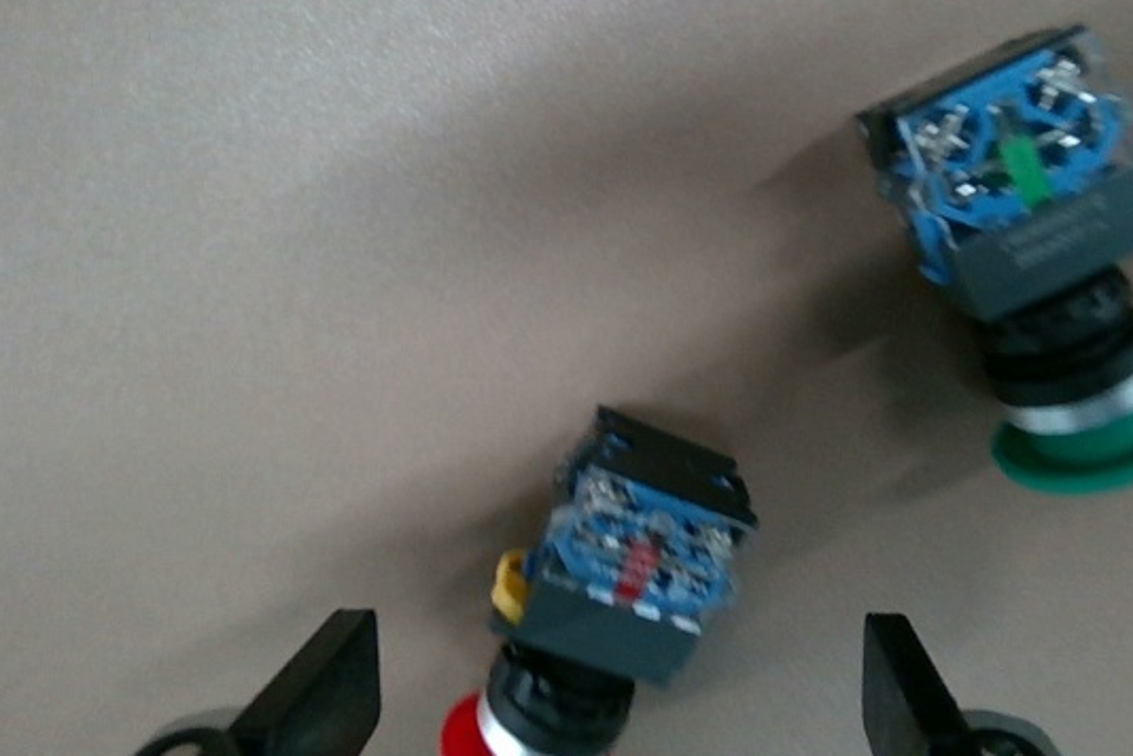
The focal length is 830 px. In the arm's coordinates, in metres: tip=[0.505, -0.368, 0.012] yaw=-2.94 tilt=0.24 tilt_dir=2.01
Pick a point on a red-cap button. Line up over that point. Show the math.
Red-cap button: pixel (626, 576)
Going straight down, the gripper lands at: (623, 630)
Offset right in the picture ≈ 0.002 m
Offset up in the picture ≈ 0.019 m
Picture right, in the arm's axes = (cos(yaw), sin(yaw)) = (cos(-2.94), sin(-2.94)) = (-0.980, -0.200)
Picture up, in the arm's axes = (-sin(yaw), cos(yaw)) = (0.200, -0.980)
Move = offset right × picture right + offset up × picture up = 0.002 × (-0.980, -0.200) + 0.019 × (0.200, -0.980) = (0.002, -0.019) m
Goal = tip + move = (0.505, -0.368) + (0.002, -0.019) = (0.507, -0.387) m
Length of the move = √(0.002² + (-0.019)²) = 0.019 m
Lined up before moving (within 0.02 m)? 0.019 < 0.02, so yes
